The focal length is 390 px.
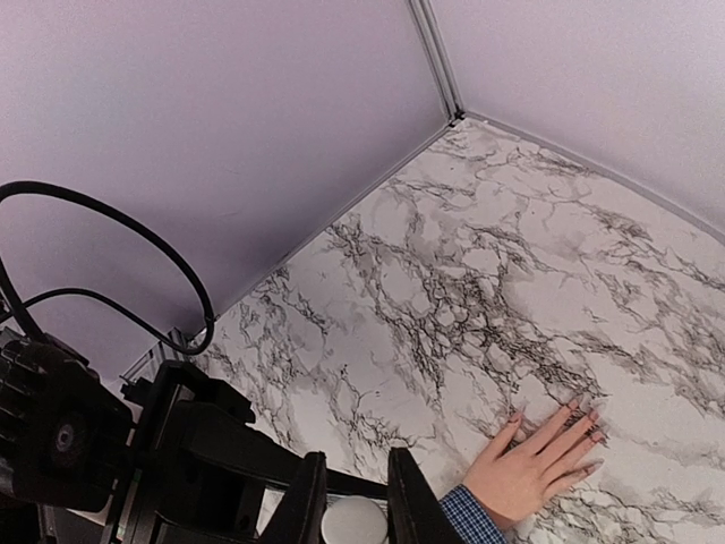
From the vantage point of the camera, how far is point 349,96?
0.65 m

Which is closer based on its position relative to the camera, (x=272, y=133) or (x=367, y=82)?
(x=272, y=133)

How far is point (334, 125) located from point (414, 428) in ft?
1.68

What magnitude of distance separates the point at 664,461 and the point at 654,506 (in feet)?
0.15

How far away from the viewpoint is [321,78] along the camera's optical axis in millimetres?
606

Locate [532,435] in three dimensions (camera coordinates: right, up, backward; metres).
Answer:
(0.185, -0.171, -0.348)

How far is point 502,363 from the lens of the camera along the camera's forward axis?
425 millimetres

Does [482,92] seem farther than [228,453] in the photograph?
Yes

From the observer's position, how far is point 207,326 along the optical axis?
66.7 centimetres

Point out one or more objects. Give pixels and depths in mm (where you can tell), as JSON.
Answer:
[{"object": "black cable", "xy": [148, 235]}, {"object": "white cap", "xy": [355, 524], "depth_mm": 75}]

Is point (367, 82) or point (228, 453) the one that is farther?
point (367, 82)

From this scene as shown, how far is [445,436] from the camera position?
15.83 inches

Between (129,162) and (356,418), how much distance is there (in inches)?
19.15

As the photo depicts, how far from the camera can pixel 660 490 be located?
0.26 meters

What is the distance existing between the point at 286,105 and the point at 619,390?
619mm

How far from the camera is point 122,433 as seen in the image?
0.303ft

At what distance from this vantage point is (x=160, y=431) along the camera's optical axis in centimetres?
13.1

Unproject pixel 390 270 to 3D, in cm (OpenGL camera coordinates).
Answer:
(5.5, -0.2, -57.7)
